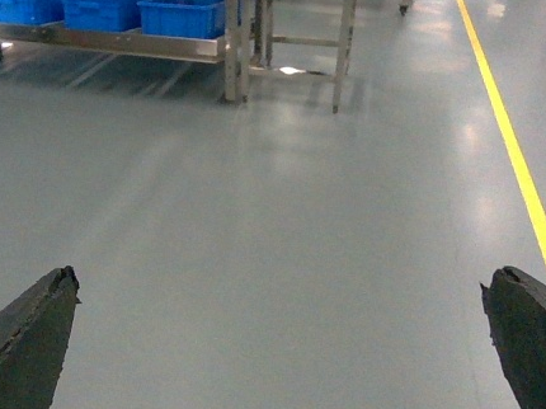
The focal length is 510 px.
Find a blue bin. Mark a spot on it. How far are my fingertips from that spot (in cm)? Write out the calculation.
Where the fingertips would meet: at (278, 283), depth ≈ 10.1 cm
Blue bin: at (196, 13), depth ≈ 228.2 cm
Ahead = object depth − fingertip depth = 228.2 − 10.1 = 218.1 cm
Right of the fingertips ≈ -17.3 cm
Down from the fingertips ≈ -71.6 cm
Total distance = √(ahead² + right² + down²) = √(218.1² + (-17.3)² + (-71.6)²) = 230.2 cm
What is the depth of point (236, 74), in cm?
251.7
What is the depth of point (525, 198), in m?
1.871
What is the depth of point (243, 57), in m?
2.493
